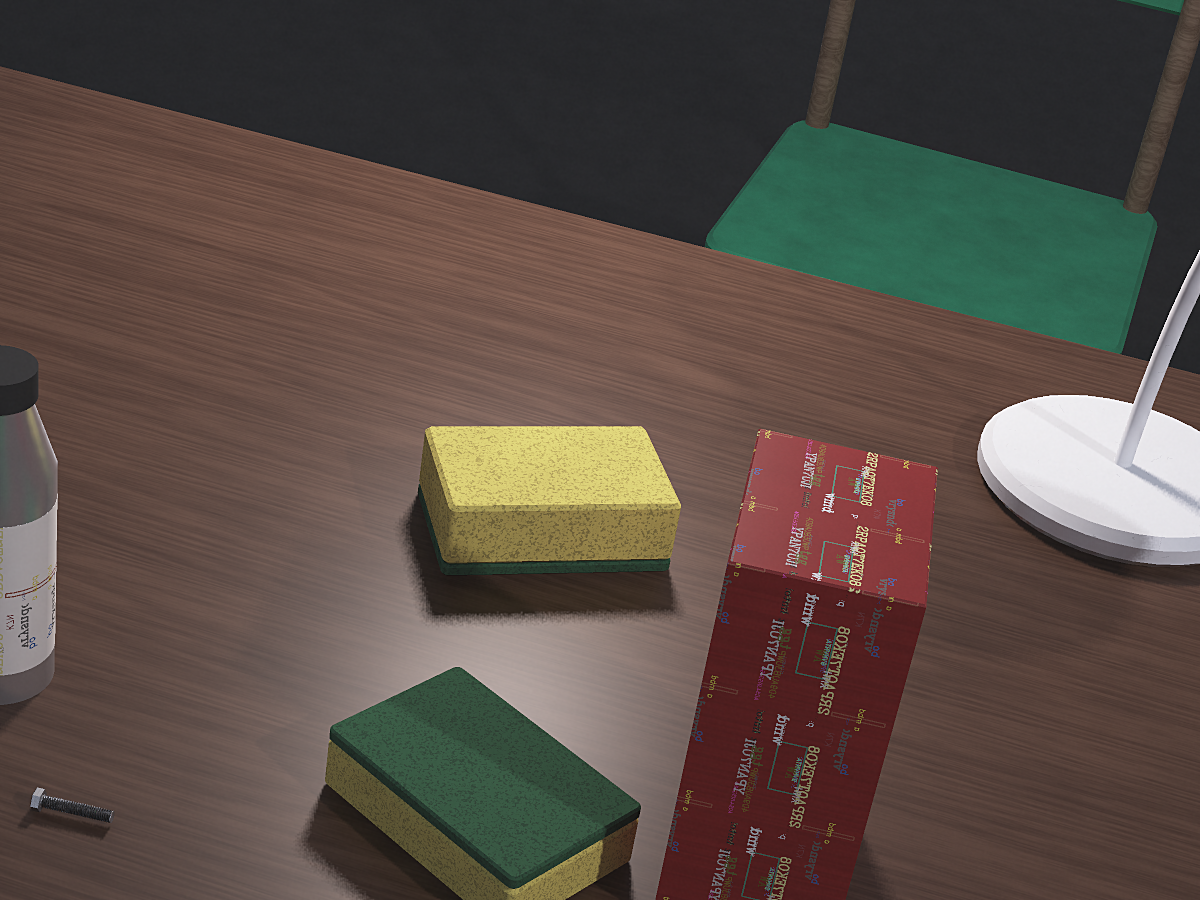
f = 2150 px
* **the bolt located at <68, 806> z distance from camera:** 32 inches
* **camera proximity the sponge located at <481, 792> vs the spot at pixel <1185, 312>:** the sponge located at <481, 792>
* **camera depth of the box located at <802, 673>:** 29 inches
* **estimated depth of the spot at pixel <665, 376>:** 46 inches
